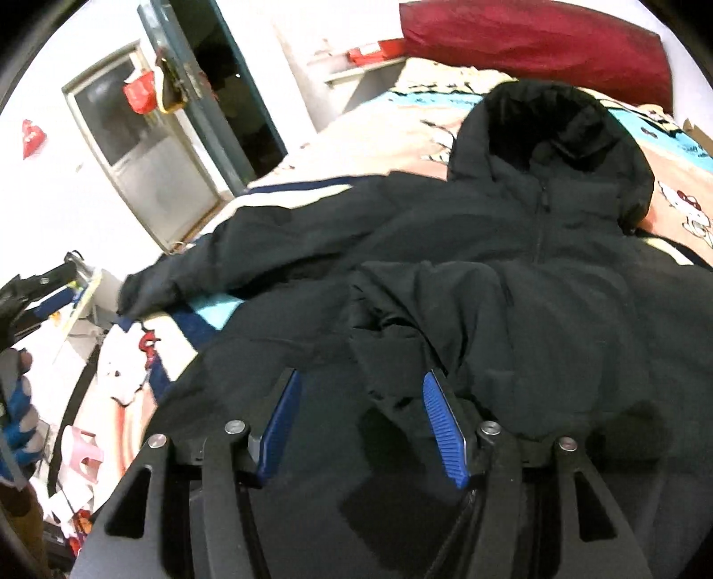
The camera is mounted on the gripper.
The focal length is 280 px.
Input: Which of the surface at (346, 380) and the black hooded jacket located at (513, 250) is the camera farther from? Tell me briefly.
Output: The black hooded jacket located at (513, 250) is the farther one.
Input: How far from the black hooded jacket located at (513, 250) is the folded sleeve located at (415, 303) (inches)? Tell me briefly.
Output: ~5.6 inches
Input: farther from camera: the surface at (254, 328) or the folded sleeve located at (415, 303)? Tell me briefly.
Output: The surface at (254, 328) is further away.
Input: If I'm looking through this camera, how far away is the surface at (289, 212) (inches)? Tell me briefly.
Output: The depth is 13.0 inches.
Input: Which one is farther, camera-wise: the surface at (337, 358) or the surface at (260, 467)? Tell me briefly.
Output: My answer is the surface at (337, 358).
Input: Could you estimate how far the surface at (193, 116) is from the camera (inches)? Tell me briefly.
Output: It's 50.9 inches away.
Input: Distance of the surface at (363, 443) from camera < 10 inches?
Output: Yes.
